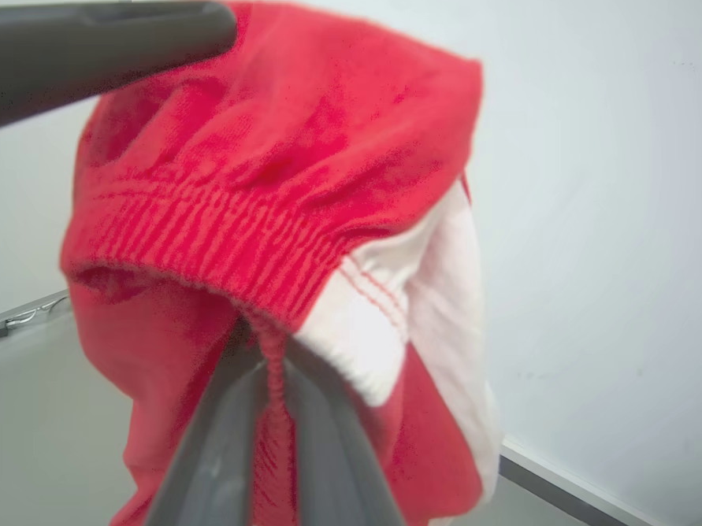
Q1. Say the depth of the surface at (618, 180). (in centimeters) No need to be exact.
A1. Somewhere near 47 centimeters.

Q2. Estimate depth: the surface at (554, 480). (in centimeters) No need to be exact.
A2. I'd say 59 centimeters.

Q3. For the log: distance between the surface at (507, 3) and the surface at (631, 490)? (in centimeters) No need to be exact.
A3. Looks like 65 centimeters.

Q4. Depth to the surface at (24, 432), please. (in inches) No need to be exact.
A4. Close to 22 inches.

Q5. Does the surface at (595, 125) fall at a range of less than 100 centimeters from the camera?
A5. Yes.

